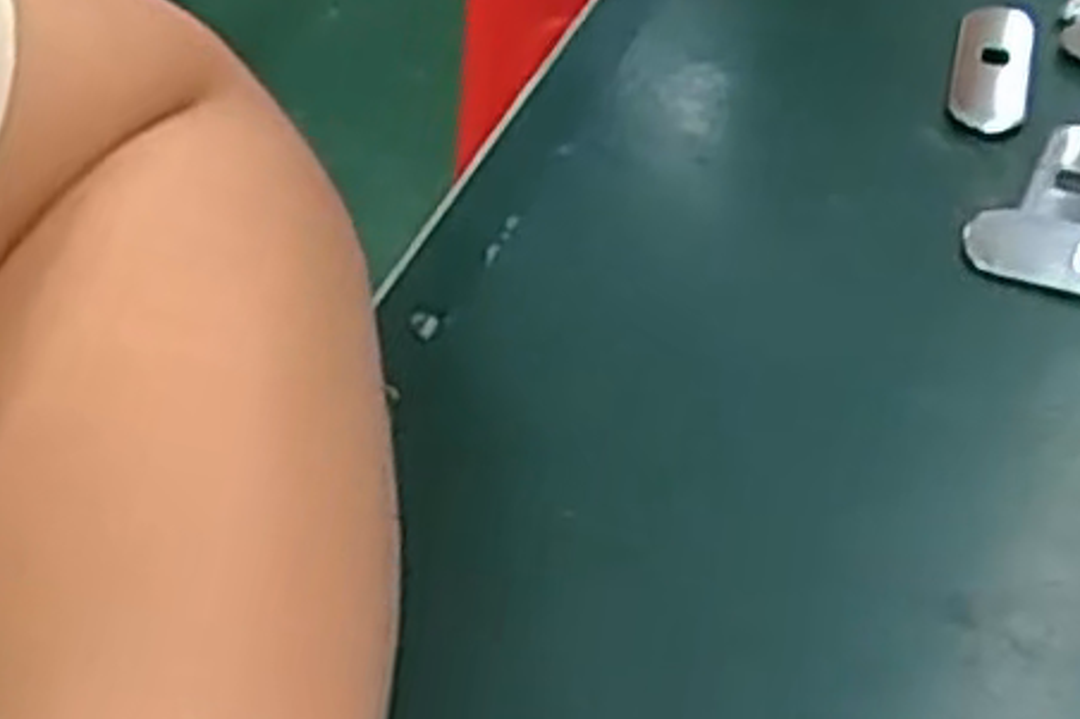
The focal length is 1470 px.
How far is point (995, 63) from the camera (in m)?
0.37
